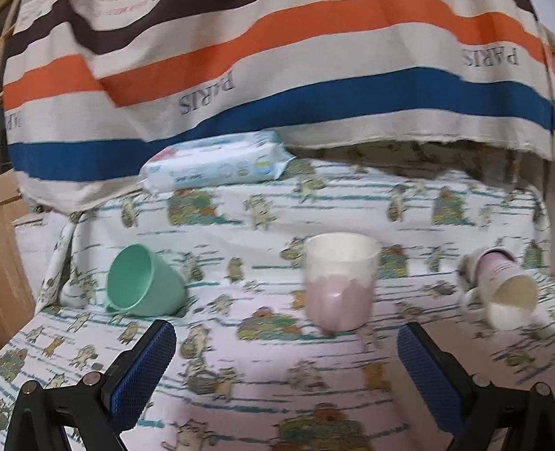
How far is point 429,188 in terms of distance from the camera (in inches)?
13.82

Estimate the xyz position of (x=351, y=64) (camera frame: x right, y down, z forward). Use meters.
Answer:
(0.108, -0.244, 0.332)

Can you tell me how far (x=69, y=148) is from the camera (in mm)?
299

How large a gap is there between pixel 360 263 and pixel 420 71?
0.928 ft

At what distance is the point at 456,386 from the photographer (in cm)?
5.4

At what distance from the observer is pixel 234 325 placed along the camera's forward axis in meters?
0.292

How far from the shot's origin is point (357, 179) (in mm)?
363

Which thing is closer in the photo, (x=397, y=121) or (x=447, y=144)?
(x=397, y=121)

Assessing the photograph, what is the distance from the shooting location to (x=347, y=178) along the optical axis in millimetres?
375

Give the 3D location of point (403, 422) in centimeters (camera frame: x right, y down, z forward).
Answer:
(9.8, 15.2, 14.6)

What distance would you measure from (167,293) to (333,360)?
22.0cm

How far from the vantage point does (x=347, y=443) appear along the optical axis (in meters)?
0.138

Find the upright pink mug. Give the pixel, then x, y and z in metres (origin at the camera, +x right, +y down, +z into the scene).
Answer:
[339, 285], at (0.061, 0.058, 0.247)

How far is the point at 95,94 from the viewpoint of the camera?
0.296 metres

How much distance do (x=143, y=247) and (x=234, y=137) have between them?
0.680ft

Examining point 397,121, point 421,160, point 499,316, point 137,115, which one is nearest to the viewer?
point 499,316

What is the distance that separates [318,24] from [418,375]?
0.433 m

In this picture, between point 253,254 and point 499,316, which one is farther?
point 253,254
